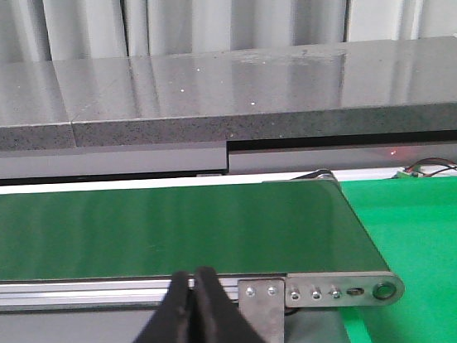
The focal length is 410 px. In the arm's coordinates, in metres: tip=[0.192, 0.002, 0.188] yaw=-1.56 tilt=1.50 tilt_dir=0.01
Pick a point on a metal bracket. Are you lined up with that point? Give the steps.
Metal bracket: at (261, 296)
Spot straight below the gripper: below the picture
Error right in the picture ≈ 0.043 m
Error up in the picture ≈ 0.144 m
Picture right, in the arm's axes = (cos(yaw), sin(yaw)) = (cos(-1.56), sin(-1.56)) = (0.011, -1.000)
Picture up, in the arm's axes = (-sin(yaw), cos(yaw)) = (1.000, 0.011)
Move = error right × picture right + error up × picture up = 0.043 × (0.011, -1.000) + 0.144 × (1.000, 0.011) = (0.144, -0.041) m
Goal = tip + move = (0.192, 0.002) + (0.144, -0.041) = (0.336, -0.039) m
Length of the move = √(0.144² + (-0.041)²) = 0.150 m
Lined up (within 0.02 m)? 0.150 ≥ 0.02, so no
